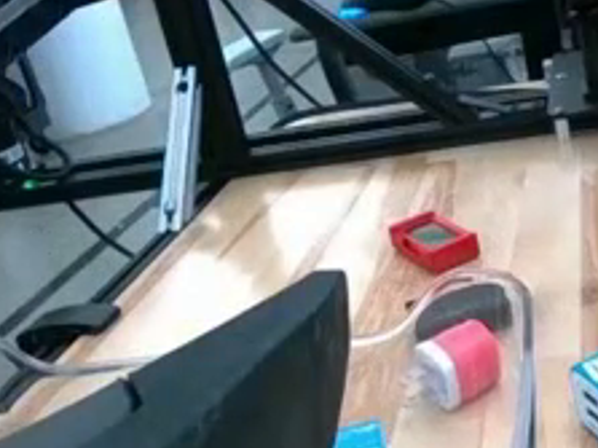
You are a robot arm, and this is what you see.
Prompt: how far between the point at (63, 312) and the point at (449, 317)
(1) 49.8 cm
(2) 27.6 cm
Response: 2

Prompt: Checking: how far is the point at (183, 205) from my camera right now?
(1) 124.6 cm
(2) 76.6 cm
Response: 2

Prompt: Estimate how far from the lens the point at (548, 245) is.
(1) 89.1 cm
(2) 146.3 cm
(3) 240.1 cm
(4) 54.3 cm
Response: 4

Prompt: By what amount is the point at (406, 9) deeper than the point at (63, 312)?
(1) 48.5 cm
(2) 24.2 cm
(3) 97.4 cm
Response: 1

